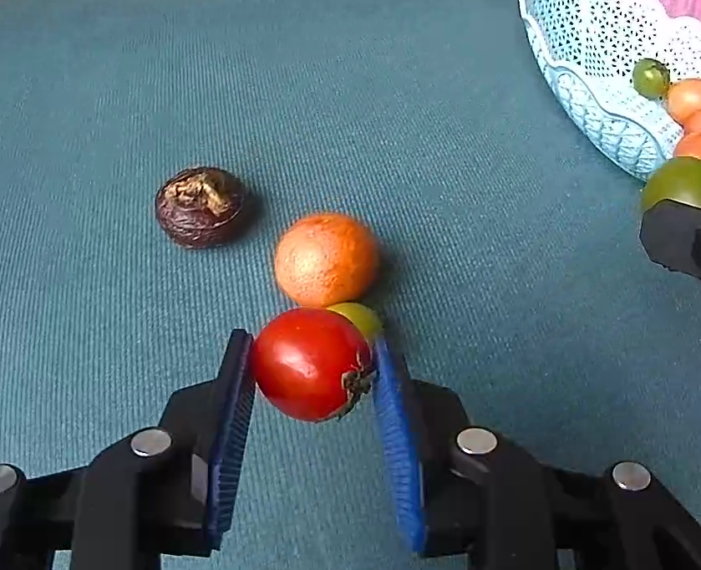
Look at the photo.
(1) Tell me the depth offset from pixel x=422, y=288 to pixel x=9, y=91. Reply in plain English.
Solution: My estimate is 0.046 m.
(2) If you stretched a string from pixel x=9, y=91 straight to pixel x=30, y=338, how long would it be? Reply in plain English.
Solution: Roughly 0.188 m in a straight line.
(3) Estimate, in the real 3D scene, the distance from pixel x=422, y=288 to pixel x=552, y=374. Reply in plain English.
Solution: Just about 0.066 m.
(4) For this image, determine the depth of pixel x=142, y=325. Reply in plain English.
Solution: Depth: 0.192 m.
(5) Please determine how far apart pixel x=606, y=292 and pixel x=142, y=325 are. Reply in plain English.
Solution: They're about 0.204 m apart.
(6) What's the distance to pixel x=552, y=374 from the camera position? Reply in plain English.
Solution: 0.198 m.
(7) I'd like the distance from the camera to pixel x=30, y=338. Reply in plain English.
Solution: Roughly 0.181 m from the viewpoint.
